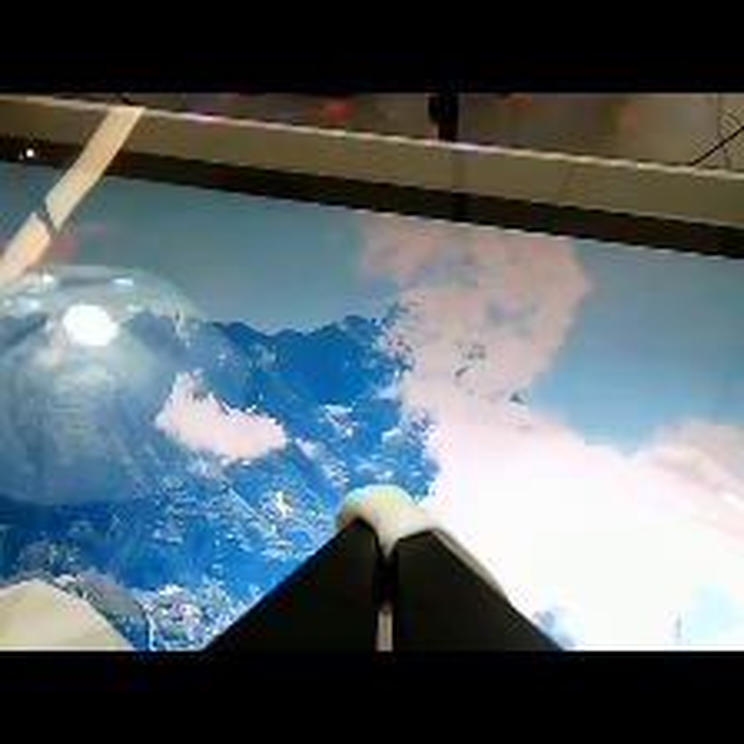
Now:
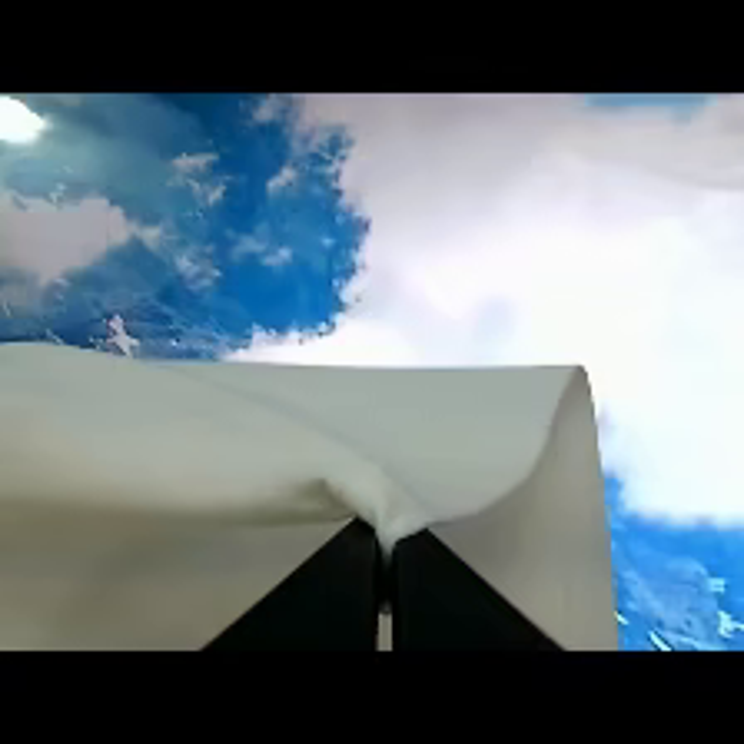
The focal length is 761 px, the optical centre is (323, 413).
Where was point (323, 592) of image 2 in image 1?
on the gripper
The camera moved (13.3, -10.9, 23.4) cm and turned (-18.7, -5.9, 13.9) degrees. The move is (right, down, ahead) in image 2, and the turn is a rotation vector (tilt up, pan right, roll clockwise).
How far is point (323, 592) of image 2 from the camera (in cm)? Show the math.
Match in image 1: it moves with the camera, so can't triangulate
Estimated depth ~ 12.0 cm
